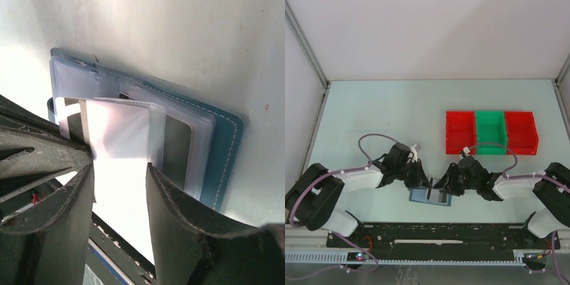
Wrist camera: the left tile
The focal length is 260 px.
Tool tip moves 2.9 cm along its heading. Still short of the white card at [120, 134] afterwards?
no
